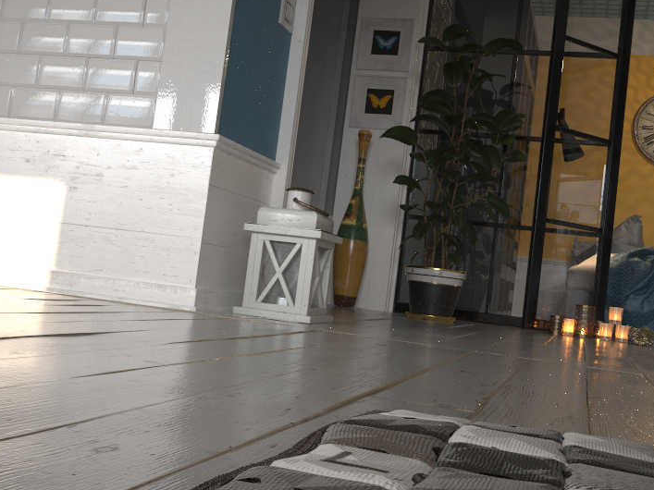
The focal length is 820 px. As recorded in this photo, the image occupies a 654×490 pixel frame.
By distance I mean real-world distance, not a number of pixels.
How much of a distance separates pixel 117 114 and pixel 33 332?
149 centimetres

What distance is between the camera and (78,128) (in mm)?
2912

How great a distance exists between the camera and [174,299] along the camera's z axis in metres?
2.76

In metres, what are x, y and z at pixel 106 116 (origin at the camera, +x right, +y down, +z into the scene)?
(-0.76, -0.45, 2.88)

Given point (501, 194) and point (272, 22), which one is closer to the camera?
point (272, 22)

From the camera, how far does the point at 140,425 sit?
803 mm

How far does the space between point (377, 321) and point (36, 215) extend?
1.53 meters

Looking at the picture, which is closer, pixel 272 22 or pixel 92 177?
pixel 92 177

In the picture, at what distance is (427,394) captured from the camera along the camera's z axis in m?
1.28

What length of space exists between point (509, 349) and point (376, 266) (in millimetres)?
2589

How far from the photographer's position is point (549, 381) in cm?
172

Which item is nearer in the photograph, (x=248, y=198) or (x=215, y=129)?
(x=215, y=129)

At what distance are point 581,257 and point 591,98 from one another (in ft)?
3.21

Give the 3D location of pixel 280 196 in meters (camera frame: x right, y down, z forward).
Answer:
(-0.18, -0.20, 3.29)

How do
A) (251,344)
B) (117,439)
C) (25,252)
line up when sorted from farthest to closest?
(25,252) > (251,344) > (117,439)

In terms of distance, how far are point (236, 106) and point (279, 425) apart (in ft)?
7.11

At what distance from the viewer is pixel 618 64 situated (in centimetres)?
501

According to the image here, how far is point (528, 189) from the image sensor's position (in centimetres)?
518

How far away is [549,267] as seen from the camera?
15.7ft

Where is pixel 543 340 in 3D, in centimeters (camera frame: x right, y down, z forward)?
(99, 44, 368)

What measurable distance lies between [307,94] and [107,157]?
10.5ft

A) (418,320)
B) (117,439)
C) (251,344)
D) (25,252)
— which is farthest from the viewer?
(418,320)

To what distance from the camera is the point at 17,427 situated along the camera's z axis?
0.74 meters
